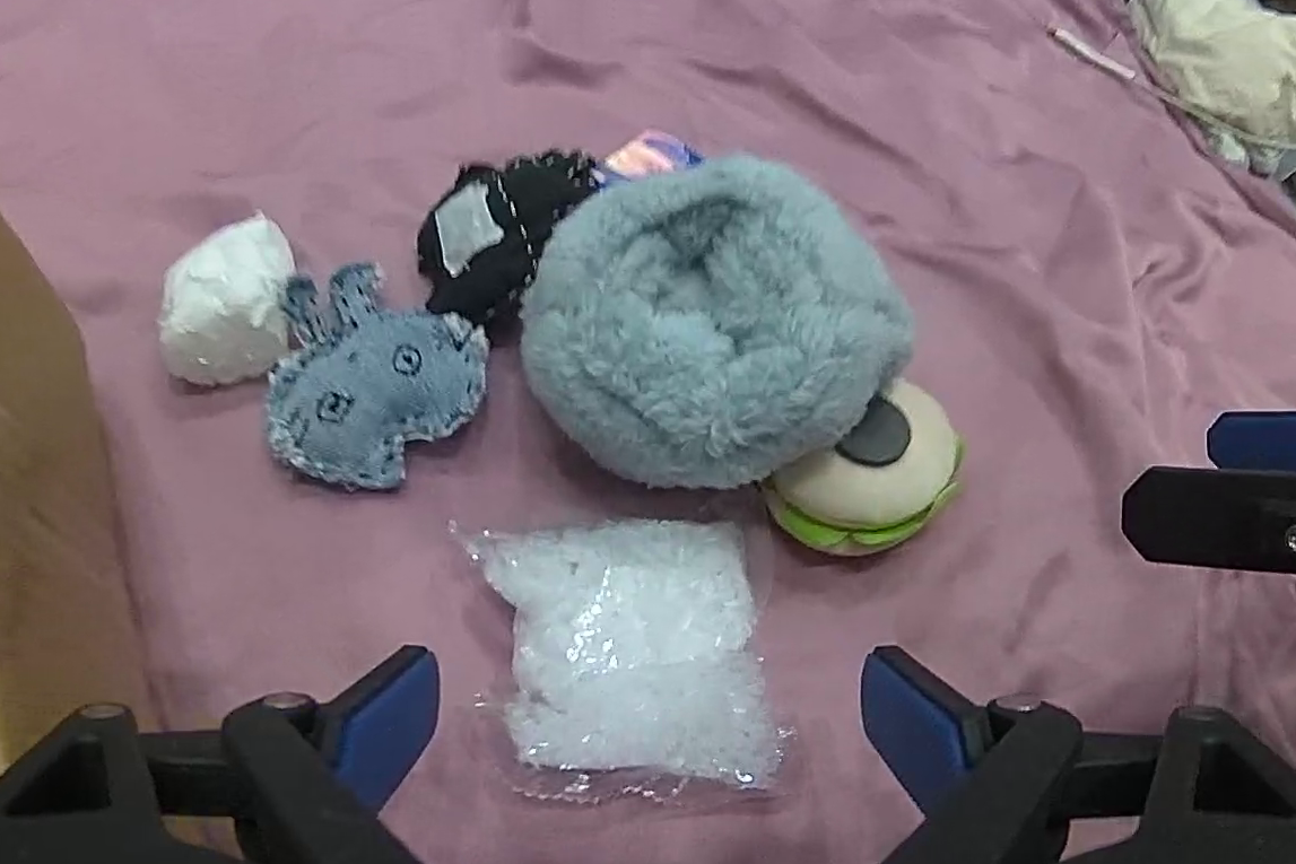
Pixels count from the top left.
Operator: How far do you reckon the open cardboard box at (18,437) is from the burger plush at (871,483)? (in centimeters) Answer in JSON.
Robot: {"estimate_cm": 20.4}
Operator: How far do you reckon the denim toy at (375,395) is from the grey-blue fluffy plush at (718,326)? (in centimeters) Answer in JSON.
Robot: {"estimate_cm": 9.5}
Operator: How far do you reckon the white soft ball at (228,298) is from the pink bed sheet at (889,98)? (in centimeters) Answer in JSON.
Robot: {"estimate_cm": 30.5}
Operator: What's the distance to the denim toy from the camera position? (in centimeters) Answer in JSON.
Robot: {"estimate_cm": 21.9}
